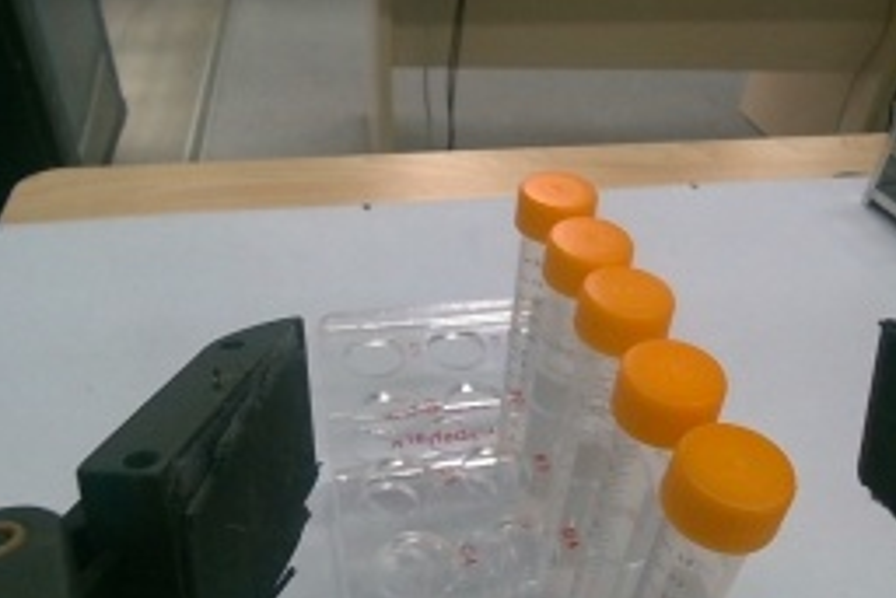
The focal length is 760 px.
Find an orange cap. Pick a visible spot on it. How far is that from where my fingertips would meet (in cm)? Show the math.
Where the fingertips would meet: pixel (578, 367), depth ≈ 11.2 cm
Orange cap: pixel (666, 396), depth ≈ 14.1 cm
Ahead = object depth - fingertip depth = 14.1 - 11.2 = 2.9 cm
Right of the fingertips ≈ 1.9 cm
Down from the fingertips ≈ 0.6 cm
Distance = √(ahead² + right² + down²) = √(2.9² + 1.9² + 0.6²) = 3.5 cm
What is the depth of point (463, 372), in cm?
21.7
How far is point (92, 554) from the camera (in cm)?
6.5
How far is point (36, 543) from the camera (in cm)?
6.1
